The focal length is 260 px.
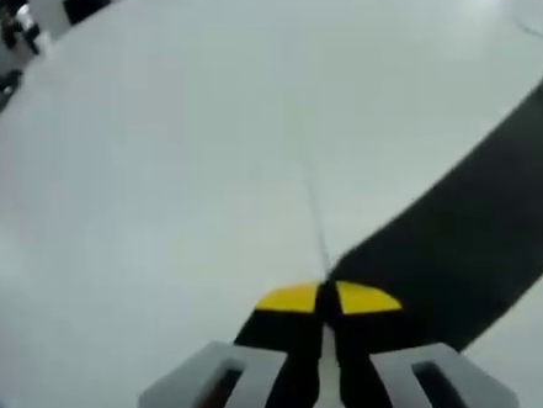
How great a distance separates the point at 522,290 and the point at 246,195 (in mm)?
188

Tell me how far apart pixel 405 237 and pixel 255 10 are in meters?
0.338

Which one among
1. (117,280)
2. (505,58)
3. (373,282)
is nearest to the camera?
(373,282)

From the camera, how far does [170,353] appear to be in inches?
5.15

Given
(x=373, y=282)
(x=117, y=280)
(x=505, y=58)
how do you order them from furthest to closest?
(x=505, y=58) > (x=117, y=280) > (x=373, y=282)

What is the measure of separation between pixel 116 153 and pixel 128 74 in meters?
0.138

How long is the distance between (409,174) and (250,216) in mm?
103

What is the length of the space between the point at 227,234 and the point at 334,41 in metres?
0.214

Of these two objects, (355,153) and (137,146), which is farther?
(137,146)

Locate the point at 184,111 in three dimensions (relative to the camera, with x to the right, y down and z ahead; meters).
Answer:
(-0.080, -0.077, 0.211)

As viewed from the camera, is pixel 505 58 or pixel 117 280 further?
pixel 505 58

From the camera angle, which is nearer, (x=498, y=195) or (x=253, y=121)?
(x=498, y=195)

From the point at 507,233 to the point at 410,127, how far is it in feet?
0.341

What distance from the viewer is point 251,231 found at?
154 millimetres

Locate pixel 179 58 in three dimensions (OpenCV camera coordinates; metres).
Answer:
(-0.116, -0.161, 0.258)

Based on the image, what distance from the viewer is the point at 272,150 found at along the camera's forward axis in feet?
0.575

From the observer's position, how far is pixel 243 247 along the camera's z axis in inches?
5.93

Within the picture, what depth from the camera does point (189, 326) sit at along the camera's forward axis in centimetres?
13.7

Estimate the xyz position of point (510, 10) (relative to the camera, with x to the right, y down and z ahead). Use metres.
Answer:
(0.468, -0.391, 0.245)

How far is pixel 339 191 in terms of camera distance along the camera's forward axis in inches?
6.05

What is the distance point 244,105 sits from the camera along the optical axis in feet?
0.656

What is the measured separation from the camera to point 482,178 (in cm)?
13.5

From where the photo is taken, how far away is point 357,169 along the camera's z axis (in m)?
0.157
